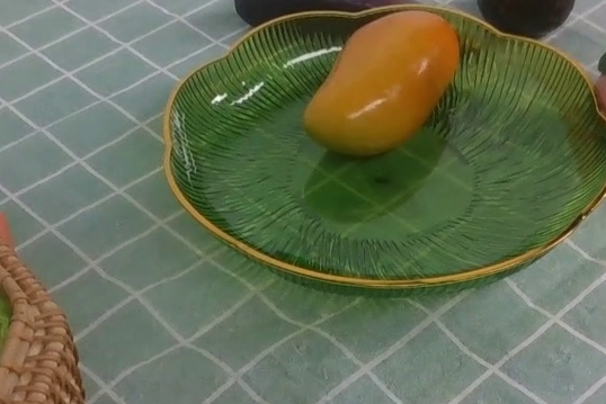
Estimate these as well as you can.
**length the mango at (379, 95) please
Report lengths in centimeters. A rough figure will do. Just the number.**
9

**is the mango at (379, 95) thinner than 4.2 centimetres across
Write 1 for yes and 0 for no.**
0

